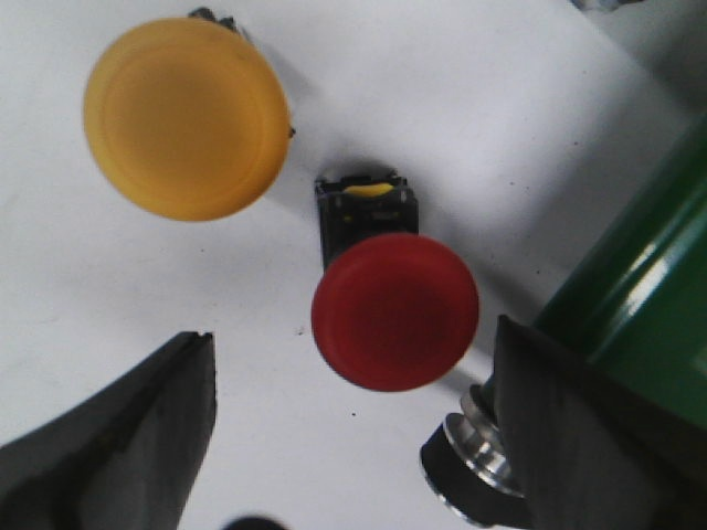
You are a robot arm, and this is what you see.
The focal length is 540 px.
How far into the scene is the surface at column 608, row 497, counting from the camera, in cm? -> About 7.7 cm.
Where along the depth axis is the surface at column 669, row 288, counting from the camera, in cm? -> About 13.3 cm.
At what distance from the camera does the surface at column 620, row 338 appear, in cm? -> About 13.6 cm.
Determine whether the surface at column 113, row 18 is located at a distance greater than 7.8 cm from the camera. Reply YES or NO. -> YES.
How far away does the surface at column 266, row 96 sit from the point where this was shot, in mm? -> About 103 mm.
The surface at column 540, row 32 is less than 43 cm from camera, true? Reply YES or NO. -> YES.
